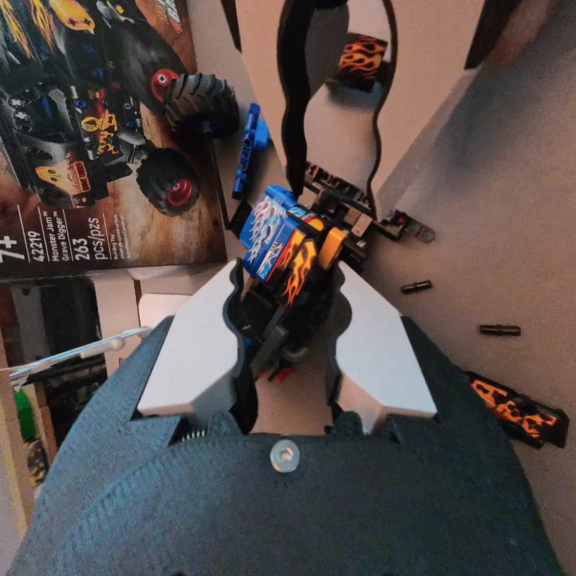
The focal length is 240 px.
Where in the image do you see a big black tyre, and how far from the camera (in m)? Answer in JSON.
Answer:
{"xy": [202, 103], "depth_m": 0.170}

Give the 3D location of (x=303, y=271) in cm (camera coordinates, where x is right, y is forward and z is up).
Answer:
(0.8, 12.1, 0.8)

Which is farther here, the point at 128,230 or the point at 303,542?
the point at 128,230

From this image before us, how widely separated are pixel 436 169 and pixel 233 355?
0.485ft

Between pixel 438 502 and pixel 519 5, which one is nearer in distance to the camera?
pixel 438 502

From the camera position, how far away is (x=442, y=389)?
66 mm

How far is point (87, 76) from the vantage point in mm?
155

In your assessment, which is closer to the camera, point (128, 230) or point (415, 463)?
point (415, 463)

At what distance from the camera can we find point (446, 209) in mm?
137

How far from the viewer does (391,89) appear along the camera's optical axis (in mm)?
74

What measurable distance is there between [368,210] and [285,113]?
74 mm

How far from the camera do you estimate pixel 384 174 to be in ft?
0.31

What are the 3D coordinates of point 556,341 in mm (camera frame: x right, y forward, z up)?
(133, 119, -27)

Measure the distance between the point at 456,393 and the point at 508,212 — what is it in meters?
0.11

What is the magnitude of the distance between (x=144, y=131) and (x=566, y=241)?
0.873ft

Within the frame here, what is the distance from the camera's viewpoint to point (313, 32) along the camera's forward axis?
97 millimetres

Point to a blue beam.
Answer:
[249, 146]

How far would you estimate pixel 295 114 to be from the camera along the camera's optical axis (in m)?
0.10

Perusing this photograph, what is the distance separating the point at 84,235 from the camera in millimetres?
148

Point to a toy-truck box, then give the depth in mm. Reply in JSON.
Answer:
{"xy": [93, 156], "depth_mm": 155}
